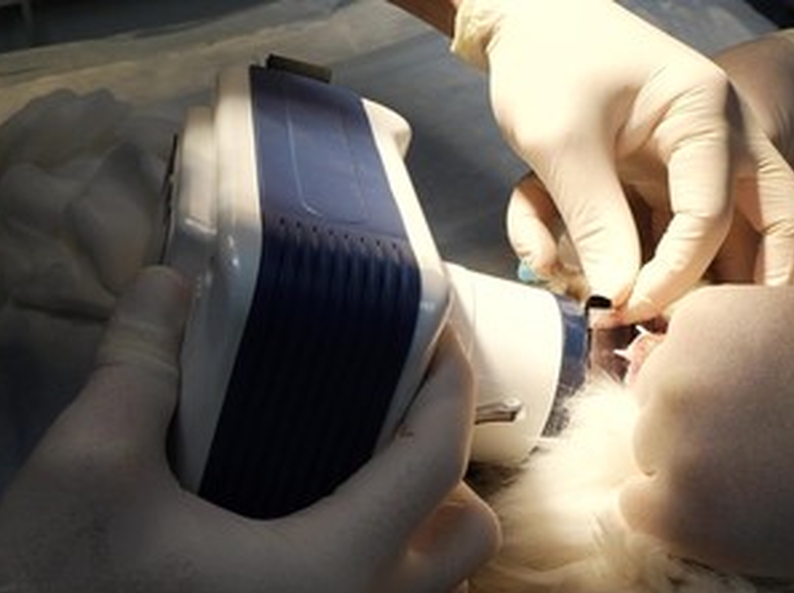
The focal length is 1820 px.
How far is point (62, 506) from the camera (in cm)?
50.2
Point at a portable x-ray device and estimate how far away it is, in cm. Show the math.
Position in the image: (330, 300)
Edge pixels: (201, 108), (479, 460)
Size in the image = √((479 − 201)² + (460 − 108)²) = 449 px
True size ≈ 13.1 cm
Distance from the camera = focal length × true size ÷ size in the image = 1820 × 13.1 ÷ 449 = 53.1 cm
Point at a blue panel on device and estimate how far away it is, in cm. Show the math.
Position in the image: (314, 303)
Edge pixels: (292, 511), (335, 89)
Size in the image = √((335 − 292)² + (511 − 89)²) = 424 px
True size ≈ 12.2 cm
Distance from the camera = focal length × true size ÷ size in the image = 1820 × 12.2 ÷ 424 = 52.4 cm
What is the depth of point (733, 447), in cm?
57.9
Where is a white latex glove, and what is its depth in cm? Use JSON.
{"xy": [193, 556], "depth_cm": 50.4}
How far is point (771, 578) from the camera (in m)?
0.585
